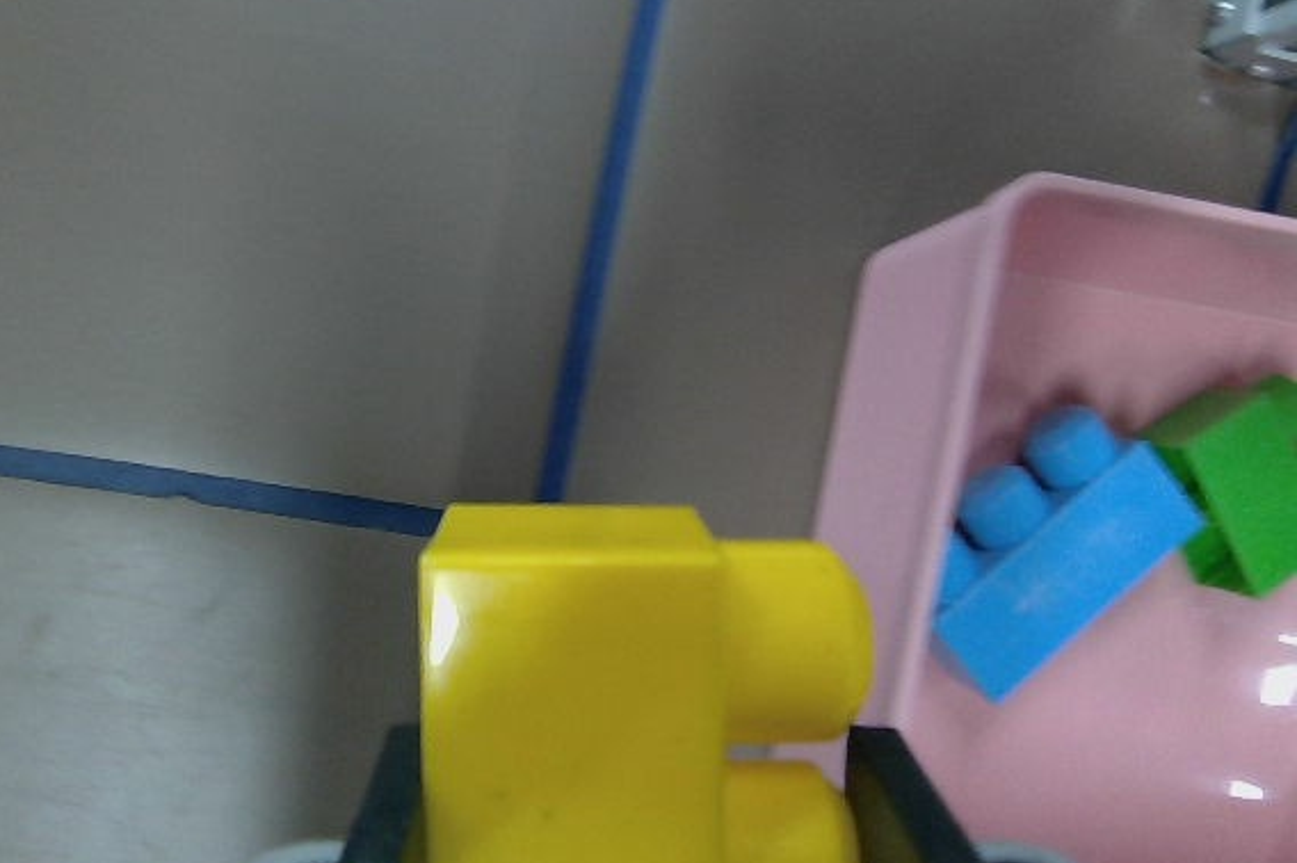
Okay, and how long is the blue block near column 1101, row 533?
about 10 centimeters
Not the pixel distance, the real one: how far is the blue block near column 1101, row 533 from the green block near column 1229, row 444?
about 6 centimeters
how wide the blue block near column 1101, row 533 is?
about 6 centimeters
